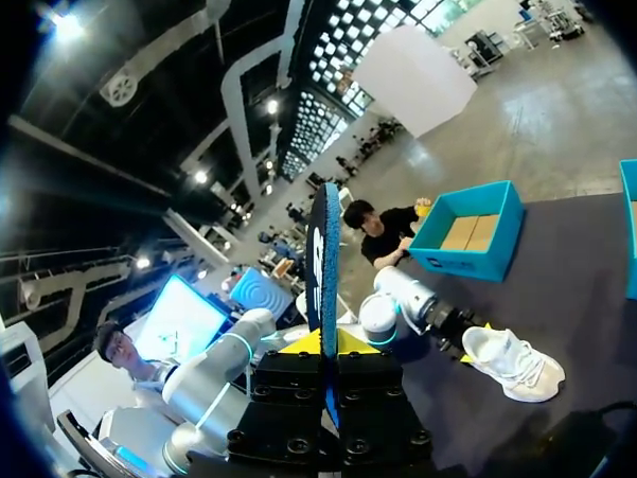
(1) Does the camera see the point at (503,301) from a shorter distance than the point at (373,134)?
Solution: yes
(2) If I drew a straight line from the point at (503,301) to the point at (373,134), how long would it be in m?
Solution: around 7.31 m
(3) How far away does the point at (357,257) sit from the point where this was shot in m?
Solution: around 3.73 m
(4) I need to know: is the point at (237,172) over 4 m from the camera?
Solution: yes
(5) depth check: the point at (147,301) vs the point at (315,107), which is farther
Solution: the point at (315,107)
(6) I'm wondering how far the point at (360,265) is from the point at (147,301). Answer in m.
Solution: around 6.11 m
